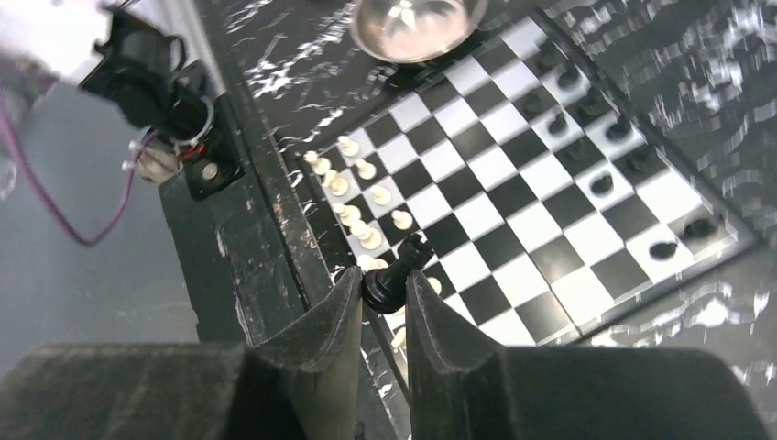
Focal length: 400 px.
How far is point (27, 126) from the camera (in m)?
0.609
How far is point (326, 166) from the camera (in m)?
0.395
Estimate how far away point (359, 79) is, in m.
0.440
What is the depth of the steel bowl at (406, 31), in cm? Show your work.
True size: about 12.4 cm
Edge pixels: (351, 31), (473, 31)
Size in pixels = 473 - 351 = 122 px
Distance from the camera = focal length * true size / size in pixels = 400 * 12.4 / 122 = 40.7 cm
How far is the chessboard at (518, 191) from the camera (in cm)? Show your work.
True size: about 26.5 cm
Edge pixels: (445, 71), (601, 326)
Size in pixels = sqrt((601 - 445)^2 + (326 - 71)^2) = 299 px
Distance from the camera = focal length * true size / size in pixels = 400 * 26.5 / 299 = 35.5 cm
